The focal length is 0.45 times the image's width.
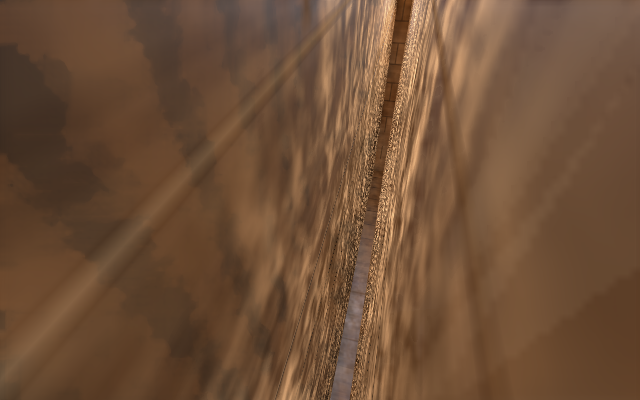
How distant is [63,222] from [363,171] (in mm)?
985

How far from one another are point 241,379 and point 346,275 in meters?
0.863

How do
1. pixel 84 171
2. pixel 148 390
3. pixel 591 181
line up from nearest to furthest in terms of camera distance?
pixel 591 181, pixel 84 171, pixel 148 390

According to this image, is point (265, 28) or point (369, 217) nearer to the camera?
point (265, 28)

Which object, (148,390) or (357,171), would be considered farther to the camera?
(357,171)

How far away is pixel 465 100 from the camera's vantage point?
0.098 m

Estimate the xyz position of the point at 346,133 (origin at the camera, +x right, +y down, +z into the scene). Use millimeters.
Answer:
(38, -96, 433)

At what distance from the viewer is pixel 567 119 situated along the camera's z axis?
40 mm

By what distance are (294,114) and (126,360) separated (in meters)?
0.145

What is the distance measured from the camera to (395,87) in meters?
1.973

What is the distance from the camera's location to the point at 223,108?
0.104m

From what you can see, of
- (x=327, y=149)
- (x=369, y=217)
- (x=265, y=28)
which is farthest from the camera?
(x=369, y=217)

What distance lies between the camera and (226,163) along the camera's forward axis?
0.112 metres

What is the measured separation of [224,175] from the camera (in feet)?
0.368

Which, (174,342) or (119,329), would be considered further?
(174,342)

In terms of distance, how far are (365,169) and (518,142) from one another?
42.74 inches

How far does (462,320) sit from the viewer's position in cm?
6.8

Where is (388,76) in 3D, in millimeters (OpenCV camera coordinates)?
(444, -801, 1937)

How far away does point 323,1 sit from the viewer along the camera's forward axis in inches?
8.12

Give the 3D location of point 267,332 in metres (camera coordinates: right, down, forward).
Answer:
(-0.035, 0.089, 0.200)

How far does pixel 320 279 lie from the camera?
0.408 metres

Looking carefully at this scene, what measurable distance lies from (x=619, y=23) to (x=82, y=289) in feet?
0.315

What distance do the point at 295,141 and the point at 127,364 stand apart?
5.72 inches
